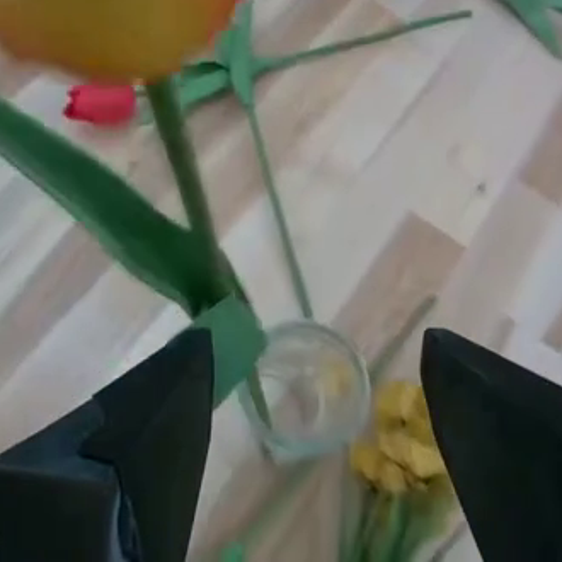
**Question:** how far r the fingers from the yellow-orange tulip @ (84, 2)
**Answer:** 7.5 cm, roughly.

